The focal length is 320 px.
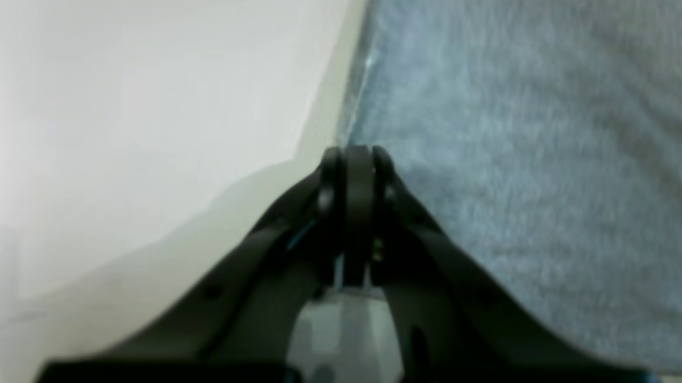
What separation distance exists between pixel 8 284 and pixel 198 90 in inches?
3.11

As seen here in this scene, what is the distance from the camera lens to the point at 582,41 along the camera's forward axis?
190 mm

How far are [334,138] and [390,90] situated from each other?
0.118 ft

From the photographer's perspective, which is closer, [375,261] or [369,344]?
[375,261]

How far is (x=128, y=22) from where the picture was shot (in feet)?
0.34

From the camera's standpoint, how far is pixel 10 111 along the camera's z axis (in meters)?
0.09

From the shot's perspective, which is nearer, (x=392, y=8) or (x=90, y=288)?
(x=90, y=288)

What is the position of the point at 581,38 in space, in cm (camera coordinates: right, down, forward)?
(14.9, -9.5, 19.0)

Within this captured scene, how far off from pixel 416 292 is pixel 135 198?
0.09m

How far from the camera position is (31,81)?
0.10 m

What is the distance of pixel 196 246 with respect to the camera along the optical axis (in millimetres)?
115

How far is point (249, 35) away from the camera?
0.12 meters

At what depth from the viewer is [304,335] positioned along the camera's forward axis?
134 millimetres

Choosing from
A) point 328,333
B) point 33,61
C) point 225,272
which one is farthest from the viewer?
point 328,333

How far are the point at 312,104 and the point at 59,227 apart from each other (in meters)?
0.09

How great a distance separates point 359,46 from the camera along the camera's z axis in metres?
0.14

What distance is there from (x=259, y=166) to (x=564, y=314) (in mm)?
191

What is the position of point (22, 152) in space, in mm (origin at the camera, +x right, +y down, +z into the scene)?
(-91, -11, 95)

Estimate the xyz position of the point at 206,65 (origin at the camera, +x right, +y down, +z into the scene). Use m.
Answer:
(-0.046, -0.043, 0.113)

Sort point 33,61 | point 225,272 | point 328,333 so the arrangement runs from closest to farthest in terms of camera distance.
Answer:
point 225,272 → point 33,61 → point 328,333

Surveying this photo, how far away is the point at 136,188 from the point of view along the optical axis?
106 mm

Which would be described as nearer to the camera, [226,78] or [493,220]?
[226,78]

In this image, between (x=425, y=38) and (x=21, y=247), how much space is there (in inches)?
6.65
